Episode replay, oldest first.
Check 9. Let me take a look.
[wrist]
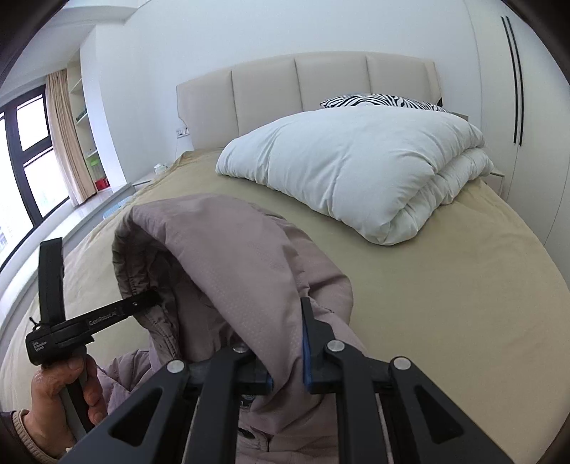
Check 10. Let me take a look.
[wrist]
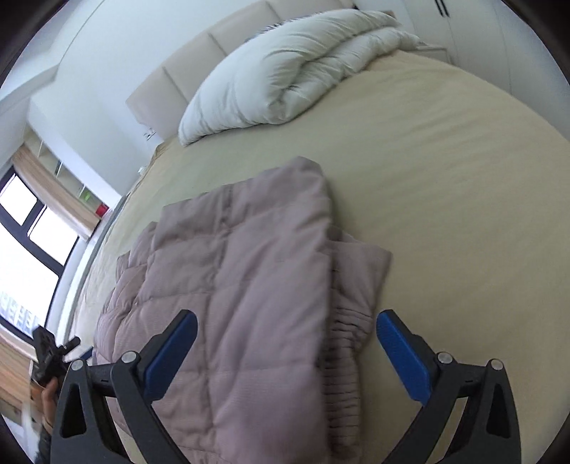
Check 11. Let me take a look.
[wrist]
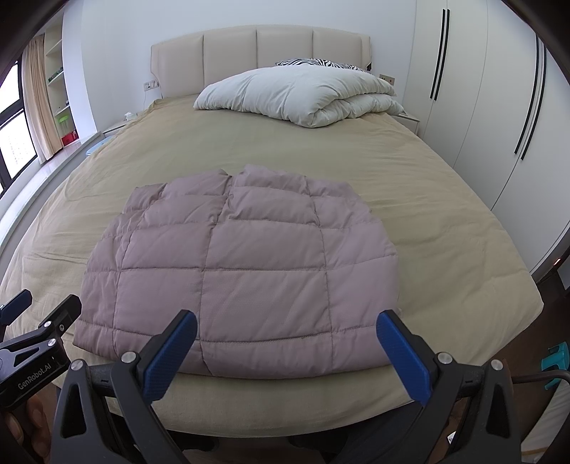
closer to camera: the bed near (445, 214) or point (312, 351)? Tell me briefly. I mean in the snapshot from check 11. Point (312, 351) is closer to the camera.
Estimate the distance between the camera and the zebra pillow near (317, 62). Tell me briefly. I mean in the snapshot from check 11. Around 0.803 metres.
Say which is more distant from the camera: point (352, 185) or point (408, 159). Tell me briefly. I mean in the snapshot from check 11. Point (408, 159) is the more distant one.
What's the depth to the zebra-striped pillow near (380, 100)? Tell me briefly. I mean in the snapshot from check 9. 0.505 metres or so.
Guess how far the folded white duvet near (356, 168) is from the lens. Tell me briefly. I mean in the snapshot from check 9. Looks like 0.373 metres.
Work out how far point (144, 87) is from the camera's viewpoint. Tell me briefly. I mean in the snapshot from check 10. I'd estimate 1.106 metres.
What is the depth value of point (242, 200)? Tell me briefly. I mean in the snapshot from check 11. Somewhere near 0.297 metres.
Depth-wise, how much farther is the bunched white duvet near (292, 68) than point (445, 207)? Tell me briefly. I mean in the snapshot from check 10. 0.219 metres more distance.
